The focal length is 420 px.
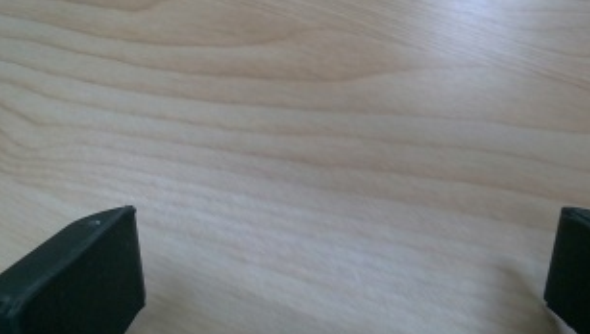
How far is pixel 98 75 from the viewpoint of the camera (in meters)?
0.138

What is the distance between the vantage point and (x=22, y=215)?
11.3cm

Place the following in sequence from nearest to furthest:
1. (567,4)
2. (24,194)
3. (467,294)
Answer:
1. (467,294)
2. (24,194)
3. (567,4)

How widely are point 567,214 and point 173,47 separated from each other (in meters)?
0.124

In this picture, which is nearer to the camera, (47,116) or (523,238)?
(523,238)

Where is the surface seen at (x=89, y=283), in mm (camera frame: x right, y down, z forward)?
(-33, 19, 67)

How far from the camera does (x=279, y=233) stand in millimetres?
107

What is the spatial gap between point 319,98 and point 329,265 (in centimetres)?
5.3

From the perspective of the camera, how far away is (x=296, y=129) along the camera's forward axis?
0.407 ft

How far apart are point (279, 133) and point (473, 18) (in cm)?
8.2

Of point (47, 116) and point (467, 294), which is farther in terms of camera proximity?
point (47, 116)

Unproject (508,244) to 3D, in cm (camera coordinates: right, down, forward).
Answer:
(5.4, 2.0, 10.2)

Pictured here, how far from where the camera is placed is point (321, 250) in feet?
0.341

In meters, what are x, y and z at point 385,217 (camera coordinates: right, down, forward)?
(0.024, 0.013, 0.108)

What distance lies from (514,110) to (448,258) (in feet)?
0.176

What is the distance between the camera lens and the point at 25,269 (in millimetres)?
62

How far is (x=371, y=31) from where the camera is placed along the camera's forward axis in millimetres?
144

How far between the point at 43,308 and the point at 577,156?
0.130 meters

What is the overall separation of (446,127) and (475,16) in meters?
0.051

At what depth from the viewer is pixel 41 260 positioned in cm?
6.4

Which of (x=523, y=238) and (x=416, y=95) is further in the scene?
(x=416, y=95)

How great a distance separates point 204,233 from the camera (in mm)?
108

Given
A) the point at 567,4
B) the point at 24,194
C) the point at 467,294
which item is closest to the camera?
the point at 467,294
